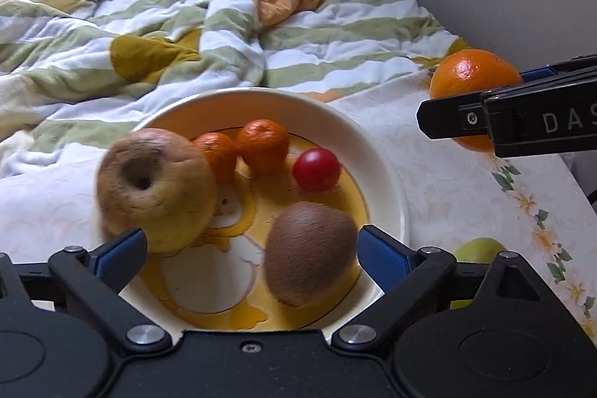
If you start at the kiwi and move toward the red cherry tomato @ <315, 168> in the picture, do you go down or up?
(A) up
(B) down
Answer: (A)
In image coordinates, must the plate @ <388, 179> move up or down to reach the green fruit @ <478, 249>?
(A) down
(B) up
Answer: (A)
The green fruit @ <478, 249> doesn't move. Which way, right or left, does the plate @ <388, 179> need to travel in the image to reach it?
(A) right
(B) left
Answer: (A)
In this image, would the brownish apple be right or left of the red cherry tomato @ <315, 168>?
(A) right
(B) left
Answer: (B)
